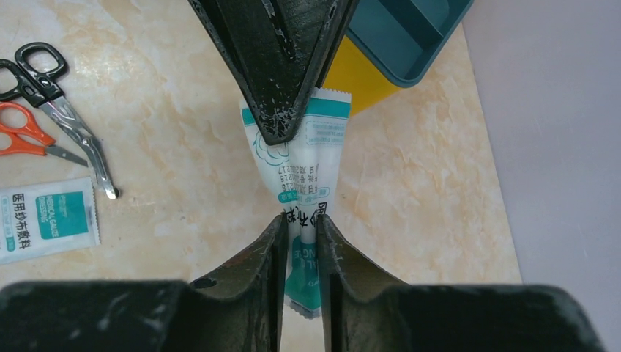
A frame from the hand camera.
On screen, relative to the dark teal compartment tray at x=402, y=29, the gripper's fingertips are lower.
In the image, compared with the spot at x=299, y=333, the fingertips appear higher.
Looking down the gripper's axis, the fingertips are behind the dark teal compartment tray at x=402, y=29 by 21.6 cm.
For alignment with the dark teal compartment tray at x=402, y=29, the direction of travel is right.
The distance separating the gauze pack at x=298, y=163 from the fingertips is 3.3 cm.
